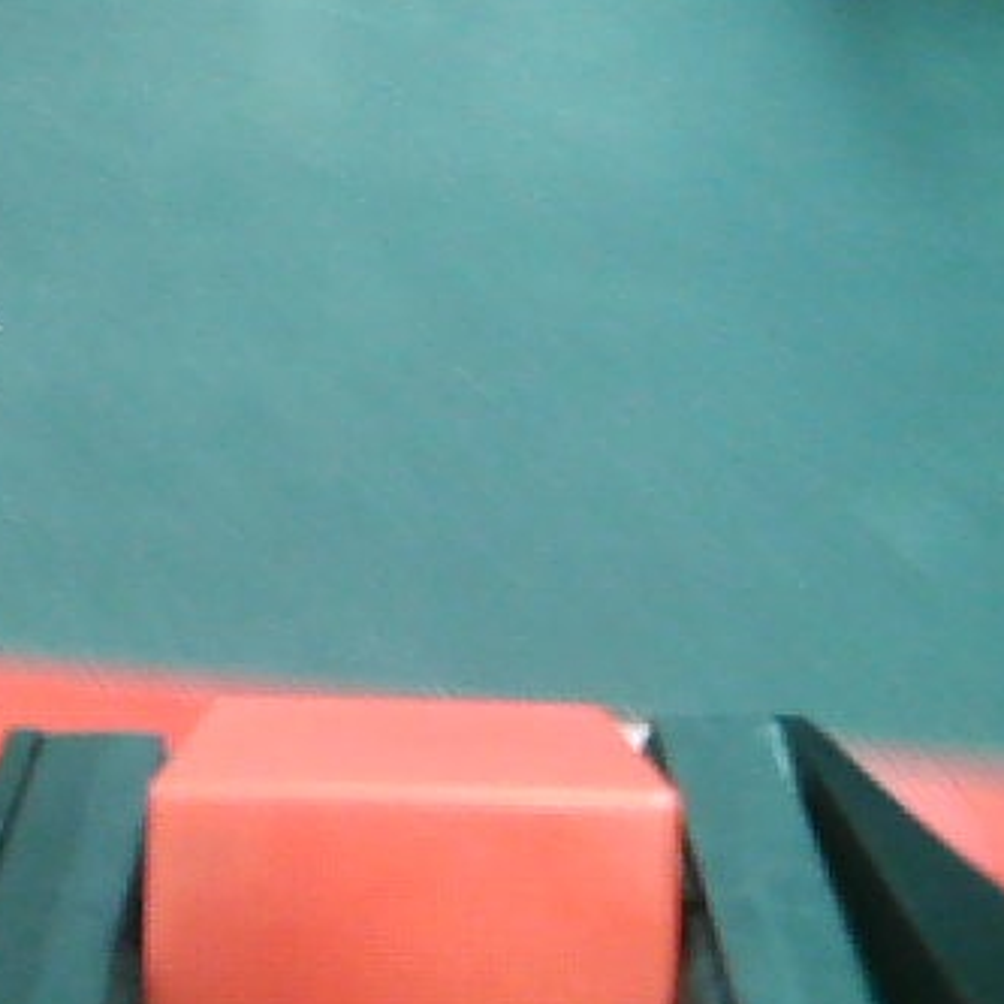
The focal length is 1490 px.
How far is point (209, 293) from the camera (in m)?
0.563
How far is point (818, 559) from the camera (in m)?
0.461
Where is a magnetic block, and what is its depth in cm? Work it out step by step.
Position in the image: (411, 902)
Endpoints: (149, 945), (676, 945)
Apparent size = 676 − 149 = 527 px
Actual size ≈ 3.2 cm
Depth = focal length × actual size / apparent size = 1490 × 3.2 / 527 = 9.0 cm
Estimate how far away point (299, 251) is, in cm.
58.7
